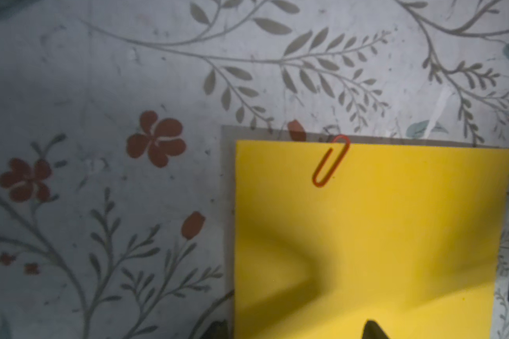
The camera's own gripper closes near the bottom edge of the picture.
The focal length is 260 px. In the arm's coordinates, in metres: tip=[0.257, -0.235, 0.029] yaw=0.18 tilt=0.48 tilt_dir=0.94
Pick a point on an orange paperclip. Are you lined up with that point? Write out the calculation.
Orange paperclip: pixel (319, 184)
Going straight down, the gripper lands at: (280, 312)
Gap right in the picture: about 0.016 m
Gap up in the picture: about 0.049 m
Picture right, in the arm's axes = (cos(yaw), sin(yaw)) = (cos(0.18), sin(0.18)) = (0.984, 0.179)
Picture up, in the arm's axes = (-sin(yaw), cos(yaw)) = (-0.179, 0.984)
Move = gap right * picture right + gap up * picture up = 0.016 * (0.984, 0.179) + 0.049 * (-0.179, 0.984) = (0.007, 0.051) m
Goal = tip + move = (0.257, -0.235) + (0.007, 0.051) = (0.264, -0.184) m
Length of the move = sqrt(0.007^2 + 0.051^2) = 0.051 m
Lined up (within 0.02 m)? 0.051 >= 0.02, so no
